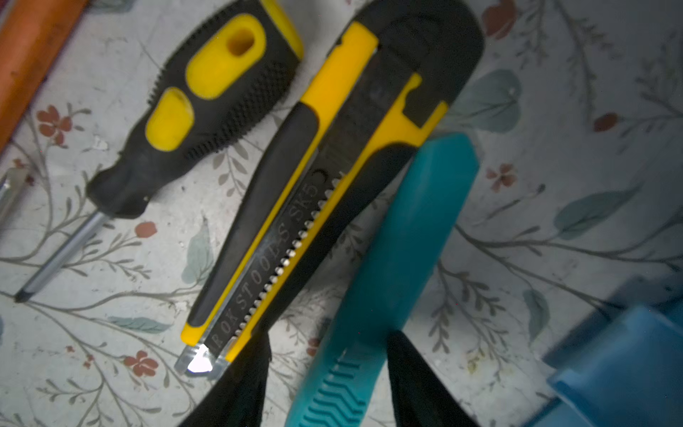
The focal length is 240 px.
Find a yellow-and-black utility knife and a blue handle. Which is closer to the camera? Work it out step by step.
Yellow-and-black utility knife: pixel (404, 57), depth: about 6.6 cm
Blue handle: pixel (335, 392), depth: about 9.5 cm
Depths: 6.6 < 9.5
Closer to the camera: yellow-and-black utility knife
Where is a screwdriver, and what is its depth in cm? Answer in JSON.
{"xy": [226, 76], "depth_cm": 6.2}
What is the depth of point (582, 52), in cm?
7.9
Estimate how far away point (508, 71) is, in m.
0.081
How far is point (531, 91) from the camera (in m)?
0.083
